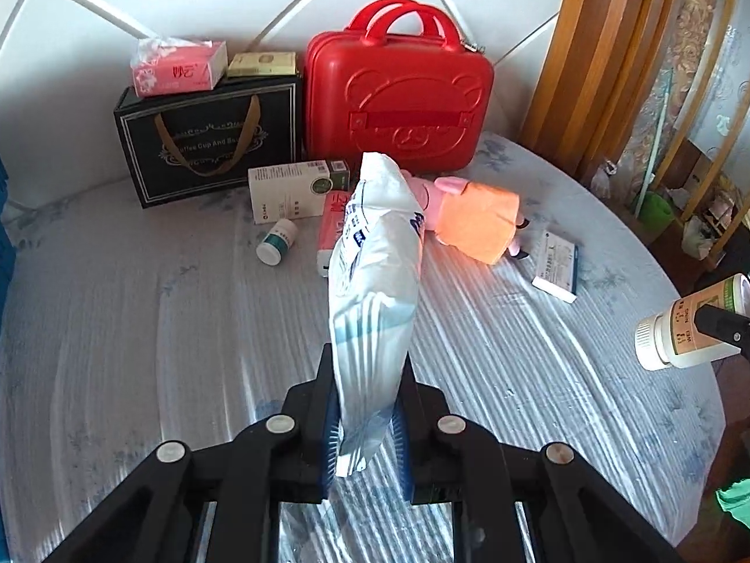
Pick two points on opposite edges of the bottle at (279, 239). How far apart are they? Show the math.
Physical size ≈ 6.6 cm
Edges: (262, 261), (293, 222)
Apparent size = √((293 − 262)² + (261 − 222)²) = 50 px
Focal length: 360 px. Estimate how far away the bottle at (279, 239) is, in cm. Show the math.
Distance from the camera = focal length × physical size / apparent size = 360 × 6.6 / 50 = 47.5 cm
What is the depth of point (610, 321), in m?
0.443
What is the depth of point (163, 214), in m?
0.500
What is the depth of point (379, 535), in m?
0.258
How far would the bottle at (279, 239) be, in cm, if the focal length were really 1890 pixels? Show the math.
Distance from the camera = focal length × physical size / apparent size = 1890 × 6.6 / 50 = 249.5 cm
